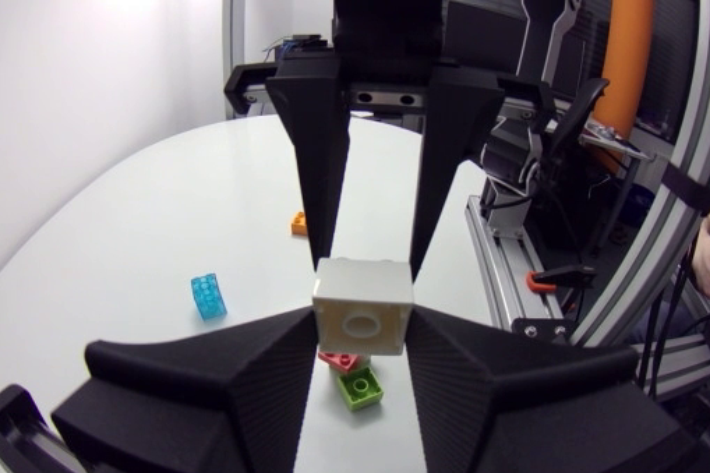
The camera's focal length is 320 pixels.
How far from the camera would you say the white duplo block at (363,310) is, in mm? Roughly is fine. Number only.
97

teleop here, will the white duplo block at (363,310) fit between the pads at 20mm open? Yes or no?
no

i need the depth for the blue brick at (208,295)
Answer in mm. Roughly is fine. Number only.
314

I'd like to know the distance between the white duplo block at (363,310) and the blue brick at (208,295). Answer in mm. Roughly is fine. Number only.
277

